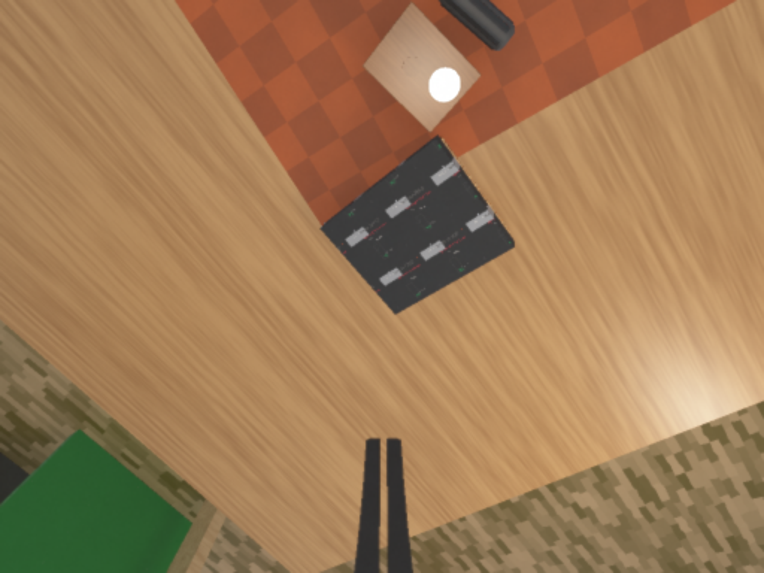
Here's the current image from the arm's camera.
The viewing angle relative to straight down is 26 degrees.
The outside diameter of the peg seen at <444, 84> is 2.1 cm.
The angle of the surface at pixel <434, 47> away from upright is 90 degrees.
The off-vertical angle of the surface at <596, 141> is 90 degrees.
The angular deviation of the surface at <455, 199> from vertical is 80 degrees.
